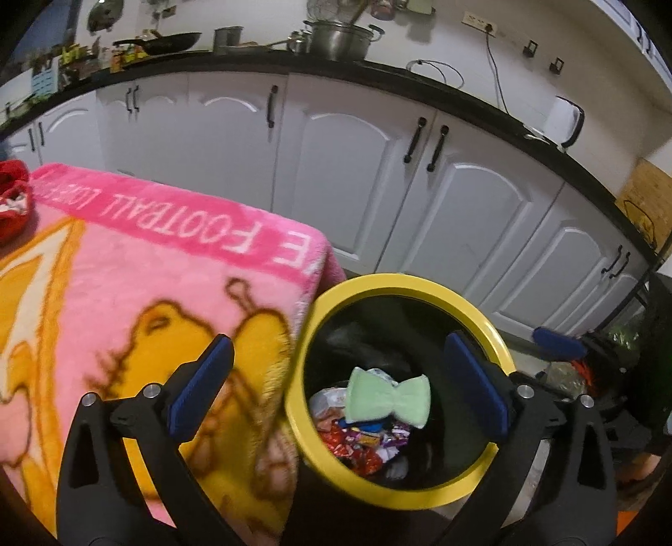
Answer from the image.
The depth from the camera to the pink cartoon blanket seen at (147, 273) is 19 centimetres.
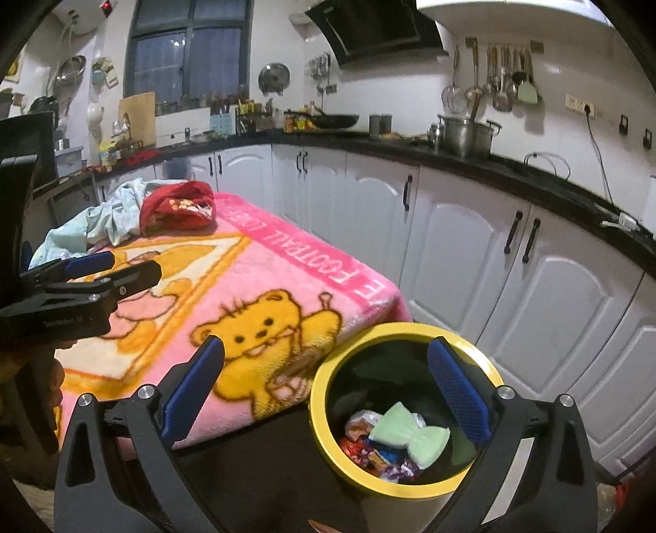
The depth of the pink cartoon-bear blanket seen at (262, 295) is 37 centimetres.
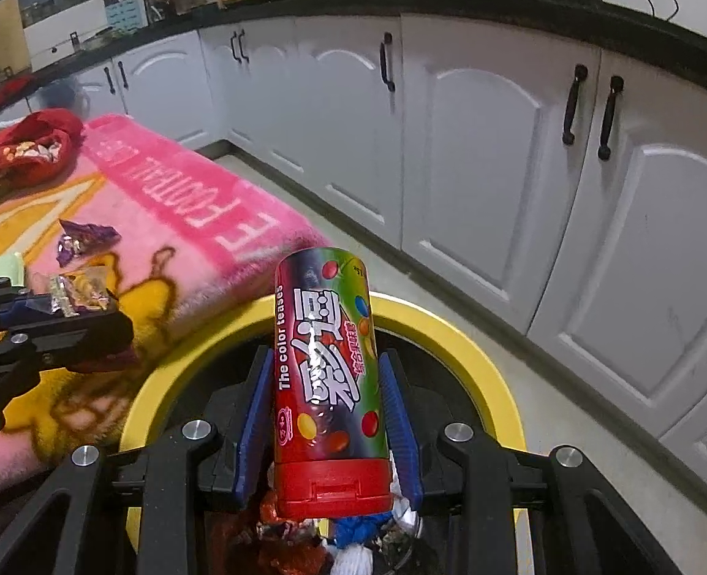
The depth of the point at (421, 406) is 9 centimetres.
